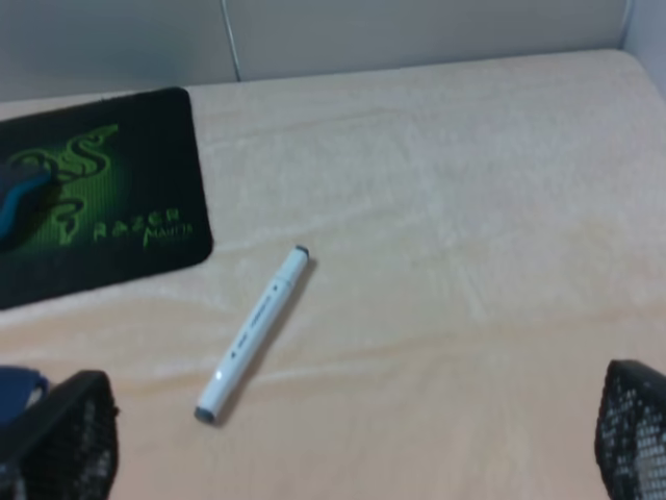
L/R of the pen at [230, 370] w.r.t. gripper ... Left
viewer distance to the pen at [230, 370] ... 42 cm
